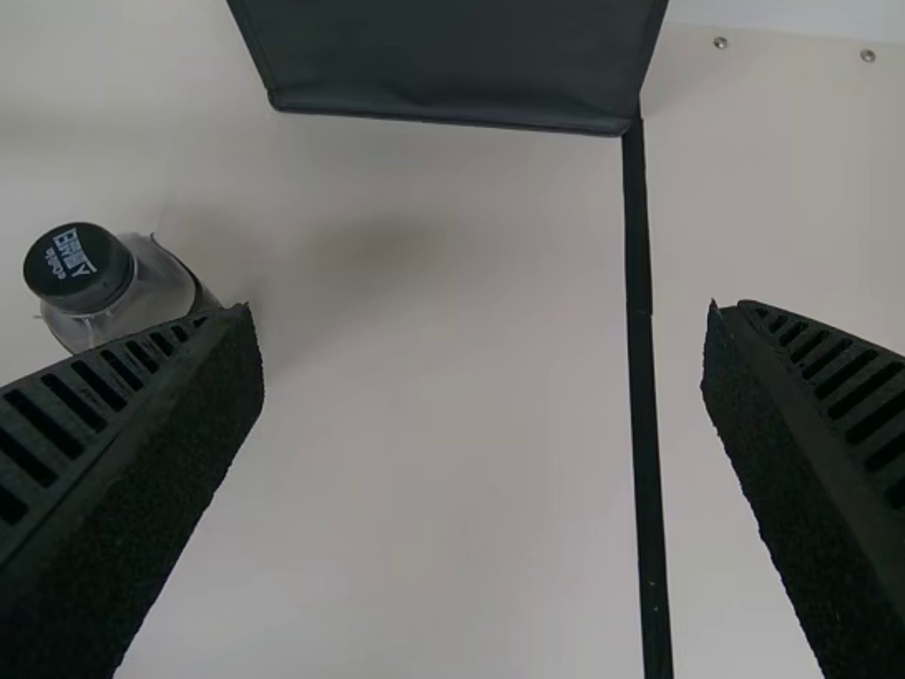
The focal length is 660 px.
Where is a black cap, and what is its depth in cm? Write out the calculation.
Location: (75, 268)
Edges: (45, 236), (110, 301)
Apparent size = sqrt((110 - 45)^2 + (301 - 236)^2) = 92 px
True size ≈ 4.1 cm
Distance = focal length * true size / apparent size = 660 * 4.1 / 92 = 29.4 cm
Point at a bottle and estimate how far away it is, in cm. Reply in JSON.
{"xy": [105, 288], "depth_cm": 28.9}
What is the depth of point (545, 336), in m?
0.461
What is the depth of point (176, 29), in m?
0.556
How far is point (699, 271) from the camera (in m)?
0.492
